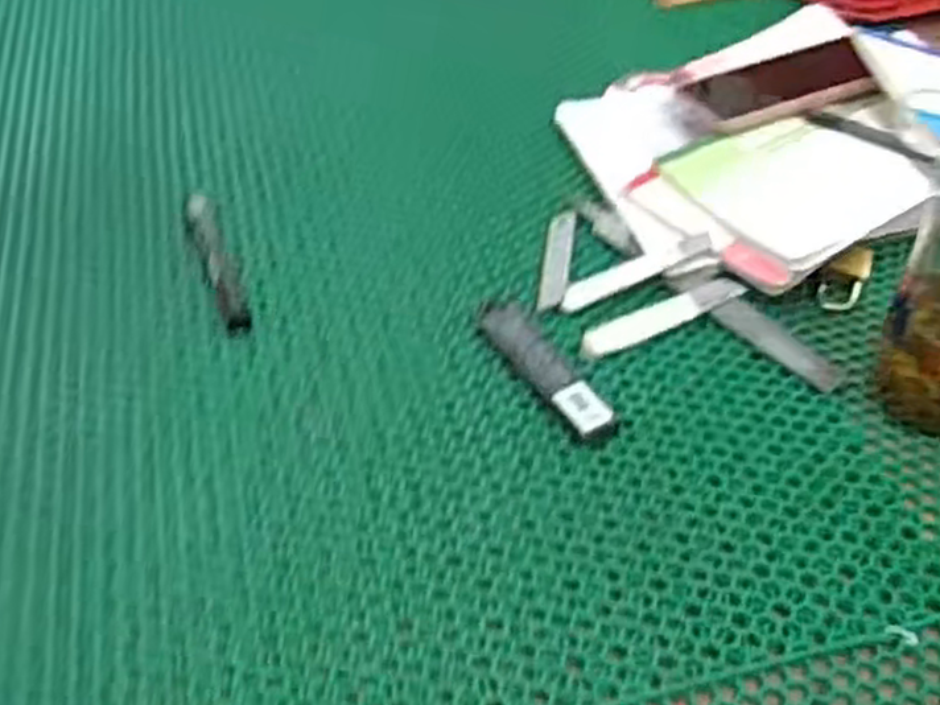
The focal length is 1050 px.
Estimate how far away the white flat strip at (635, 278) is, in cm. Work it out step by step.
Edge pixels: (560, 305), (712, 252)
Real size parallel to the image plane ≈ 10.3 cm
Size in pixels = √((712 - 560)² + (305 - 252)²) = 161 px
Distance from the camera = focal length · real size / size in pixels = 1050 · 10.3 / 161 = 67.2 cm
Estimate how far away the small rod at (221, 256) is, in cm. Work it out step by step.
Edge pixels: (190, 194), (245, 334)
Real size parallel to the image plane ≈ 9.8 cm
Size in pixels = √((245 - 190)² + (334 - 194)²) = 150 px
Distance from the camera = focal length · real size / size in pixels = 1050 · 9.8 / 150 = 68.6 cm
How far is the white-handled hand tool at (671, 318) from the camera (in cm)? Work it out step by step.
Edge pixels: (581, 354), (739, 284)
Real size parallel to the image plane ≈ 10.6 cm
Size in pixels = √((739 - 581)² + (354 - 284)²) = 173 px
Distance from the camera = focal length · real size / size in pixels = 1050 · 10.6 / 173 = 64.3 cm
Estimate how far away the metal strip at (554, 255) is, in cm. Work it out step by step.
Edge pixels: (563, 210), (550, 312)
Real size parallel to the image plane ≈ 6.8 cm
Size in pixels = √((563 - 550)² + (312 - 210)²) = 103 px
Distance from the camera = focal length · real size / size in pixels = 1050 · 6.8 / 103 = 69.3 cm
